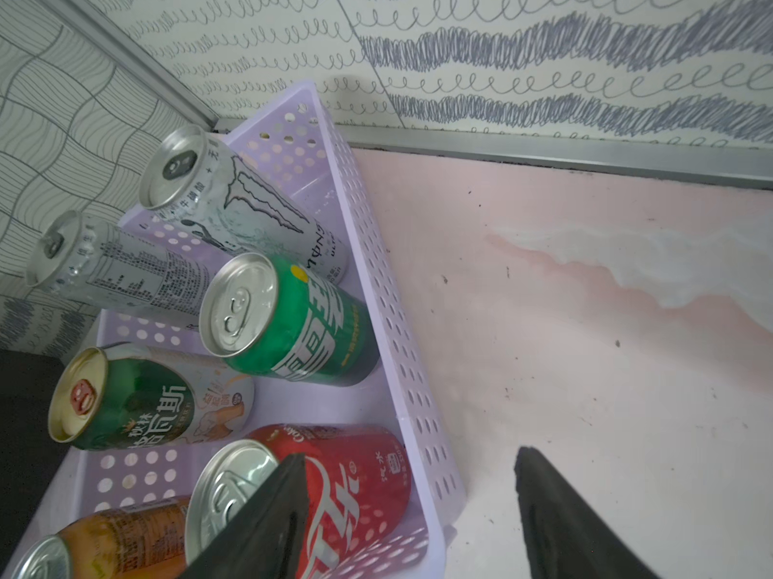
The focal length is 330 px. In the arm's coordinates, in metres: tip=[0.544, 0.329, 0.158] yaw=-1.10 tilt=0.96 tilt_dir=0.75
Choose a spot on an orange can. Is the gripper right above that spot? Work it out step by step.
Orange can: at (121, 544)
Spot straight below the gripper: (486, 457)
Offset right in the image ≈ -0.182 m
Offset up in the image ≈ -0.038 m
Image right, in the arm's axes = (cos(yaw), sin(yaw)) = (cos(-1.10), sin(-1.10)) = (0.454, -0.891)
Image up, in the arm's axes = (-sin(yaw), cos(yaw)) = (0.891, 0.454)
Move = offset right × image right + offset up × image up = -0.182 × (0.454, -0.891) + (-0.038) × (0.891, 0.454) = (-0.116, 0.145) m
New position = tip + move = (0.544, 0.329) + (-0.116, 0.145) = (0.428, 0.474) m
Distance to move = √((-0.116)² + 0.145²) = 0.186 m
Lined up (within 0.02 m)? 0.186 ≥ 0.02, so no
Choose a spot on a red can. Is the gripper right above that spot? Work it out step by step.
Red can: at (356, 457)
Spot straight below the gripper: (486, 457)
Offset right in the image ≈ -0.056 m
Offset up in the image ≈ 0.002 m
Image right, in the arm's axes = (cos(yaw), sin(yaw)) = (cos(-1.10), sin(-1.10)) = (0.454, -0.891)
Image up, in the arm's axes = (-sin(yaw), cos(yaw)) = (0.891, 0.454)
Move = offset right × image right + offset up × image up = -0.056 × (0.454, -0.891) + 0.002 × (0.891, 0.454) = (-0.024, 0.051) m
New position = tip + move = (0.544, 0.329) + (-0.024, 0.051) = (0.520, 0.380) m
Distance to move = √((-0.024)² + 0.051²) = 0.056 m
Lined up (within 0.02 m)? 0.056 ≥ 0.02, so no
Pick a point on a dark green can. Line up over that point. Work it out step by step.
Dark green can: at (285, 326)
Spot straight below the gripper: (486, 457)
Offset right in the image ≈ -0.079 m
Offset up in the image ≈ 0.058 m
Image right, in the arm's axes = (cos(yaw), sin(yaw)) = (cos(-1.10), sin(-1.10)) = (0.454, -0.891)
Image up, in the arm's axes = (-sin(yaw), cos(yaw)) = (0.891, 0.454)
Move = offset right × image right + offset up × image up = -0.079 × (0.454, -0.891) + 0.058 × (0.891, 0.454) = (0.016, 0.097) m
New position = tip + move = (0.544, 0.329) + (0.016, 0.097) = (0.560, 0.426) m
Distance to move = √(0.016² + 0.097²) = 0.098 m
Lined up already (within 0.02 m)? 0.098 ≥ 0.02, so no
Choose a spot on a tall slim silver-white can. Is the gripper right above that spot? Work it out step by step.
Tall slim silver-white can: at (92, 264)
Spot straight below the gripper: (486, 457)
Offset right in the image ≈ -0.228 m
Offset up in the image ≈ 0.108 m
Image right, in the arm's axes = (cos(yaw), sin(yaw)) = (cos(-1.10), sin(-1.10)) = (0.454, -0.891)
Image up, in the arm's axes = (-sin(yaw), cos(yaw)) = (0.891, 0.454)
Move = offset right × image right + offset up × image up = -0.228 × (0.454, -0.891) + 0.108 × (0.891, 0.454) = (-0.007, 0.252) m
New position = tip + move = (0.544, 0.329) + (-0.007, 0.252) = (0.537, 0.581) m
Distance to move = √((-0.007)² + 0.252²) = 0.252 m
Lined up (within 0.02 m)? 0.252 ≥ 0.02, so no
